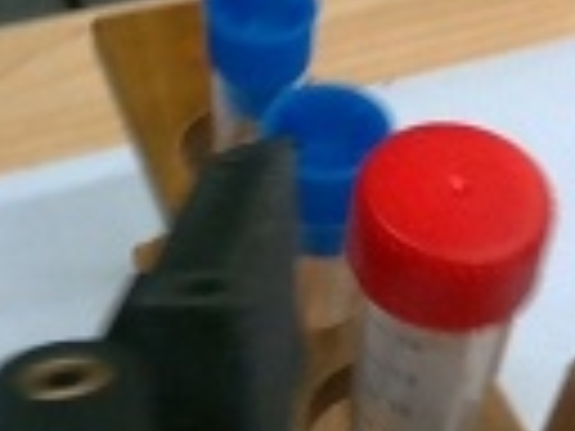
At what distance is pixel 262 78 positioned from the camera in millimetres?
138

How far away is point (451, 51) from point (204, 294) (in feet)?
0.952

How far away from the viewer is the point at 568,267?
260 millimetres

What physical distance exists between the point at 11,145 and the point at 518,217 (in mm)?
258

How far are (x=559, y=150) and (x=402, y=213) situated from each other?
212mm

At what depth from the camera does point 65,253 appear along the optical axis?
0.867 feet

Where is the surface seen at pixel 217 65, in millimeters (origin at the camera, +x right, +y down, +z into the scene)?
(-10, -22, 140)

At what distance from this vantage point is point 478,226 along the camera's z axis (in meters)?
0.089

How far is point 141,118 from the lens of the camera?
0.176 metres

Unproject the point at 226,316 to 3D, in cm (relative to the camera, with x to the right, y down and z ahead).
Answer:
(-0.4, 0.8, 7.7)

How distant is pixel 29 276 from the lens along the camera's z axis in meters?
0.259

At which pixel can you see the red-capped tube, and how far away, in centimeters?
(433, 307), 8.8 centimeters

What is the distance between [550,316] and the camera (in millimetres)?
250

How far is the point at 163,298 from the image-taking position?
7.8cm

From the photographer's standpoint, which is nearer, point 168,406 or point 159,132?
point 168,406
